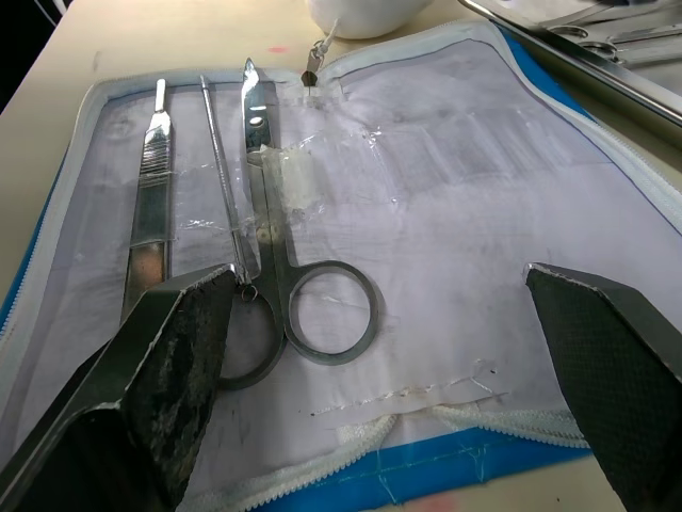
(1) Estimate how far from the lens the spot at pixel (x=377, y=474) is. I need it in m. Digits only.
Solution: 0.08
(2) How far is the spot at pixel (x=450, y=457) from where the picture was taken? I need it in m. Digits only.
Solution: 0.08
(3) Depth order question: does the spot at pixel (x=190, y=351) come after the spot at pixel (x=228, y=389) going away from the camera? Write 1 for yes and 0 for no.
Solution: 0
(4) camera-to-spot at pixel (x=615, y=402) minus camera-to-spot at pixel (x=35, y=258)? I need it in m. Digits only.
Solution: -0.05
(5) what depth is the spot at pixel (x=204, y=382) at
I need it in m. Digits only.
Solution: 0.08
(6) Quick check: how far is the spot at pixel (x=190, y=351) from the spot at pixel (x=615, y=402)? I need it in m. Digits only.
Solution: 0.07
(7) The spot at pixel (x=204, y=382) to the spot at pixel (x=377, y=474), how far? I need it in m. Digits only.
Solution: 0.04
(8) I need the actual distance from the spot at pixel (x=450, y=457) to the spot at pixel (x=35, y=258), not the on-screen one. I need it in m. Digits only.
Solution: 0.12
